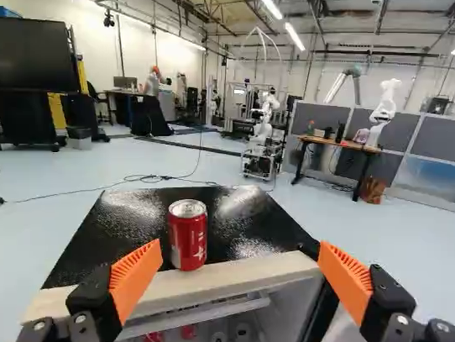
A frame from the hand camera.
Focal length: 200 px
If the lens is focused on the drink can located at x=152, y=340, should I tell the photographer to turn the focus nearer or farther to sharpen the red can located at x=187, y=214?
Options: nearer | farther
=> nearer
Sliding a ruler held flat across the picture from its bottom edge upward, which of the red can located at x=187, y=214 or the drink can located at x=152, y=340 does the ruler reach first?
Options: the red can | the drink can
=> the drink can
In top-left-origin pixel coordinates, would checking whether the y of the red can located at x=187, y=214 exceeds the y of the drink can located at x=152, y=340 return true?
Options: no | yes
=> no
